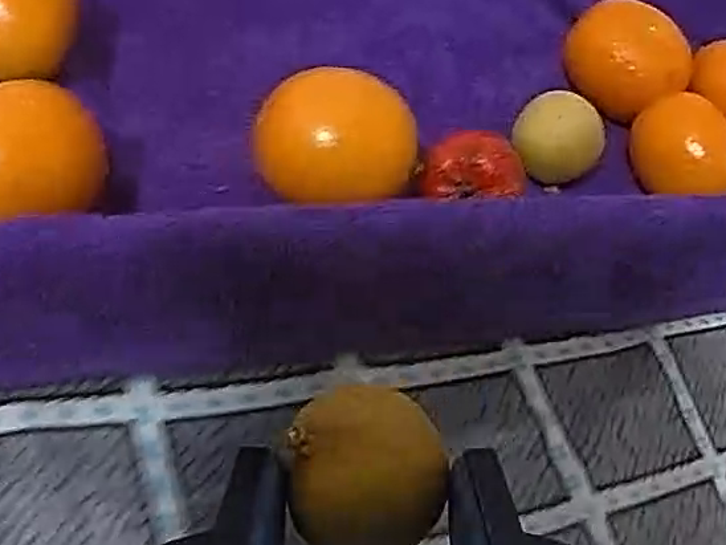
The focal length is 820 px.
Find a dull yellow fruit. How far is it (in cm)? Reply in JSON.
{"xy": [363, 472], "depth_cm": 11.3}
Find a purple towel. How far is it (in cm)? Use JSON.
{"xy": [243, 273], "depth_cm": 13.3}
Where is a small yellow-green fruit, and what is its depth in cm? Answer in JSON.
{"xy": [557, 135], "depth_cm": 19.9}
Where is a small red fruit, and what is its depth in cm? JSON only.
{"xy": [470, 170], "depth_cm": 17.6}
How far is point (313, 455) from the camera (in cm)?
11.5
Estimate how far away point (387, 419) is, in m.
0.118
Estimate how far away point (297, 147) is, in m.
0.160
